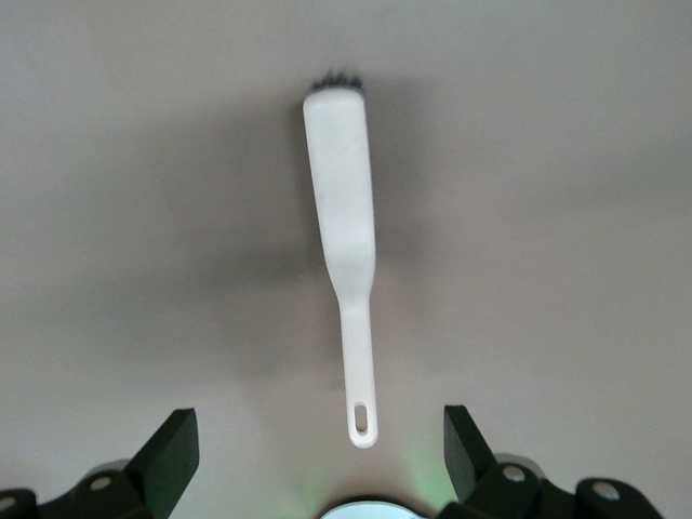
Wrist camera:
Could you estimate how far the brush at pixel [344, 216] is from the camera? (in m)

Around 0.296 m

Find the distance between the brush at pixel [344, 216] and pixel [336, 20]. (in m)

Around 0.130 m

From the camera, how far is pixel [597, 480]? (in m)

Around 0.100 m

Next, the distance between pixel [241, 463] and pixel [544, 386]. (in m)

Around 0.362 m

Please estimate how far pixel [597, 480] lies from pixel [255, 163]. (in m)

Around 0.293 m

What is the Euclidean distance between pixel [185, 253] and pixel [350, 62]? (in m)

Around 0.212 m

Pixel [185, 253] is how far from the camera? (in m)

Around 0.368 m

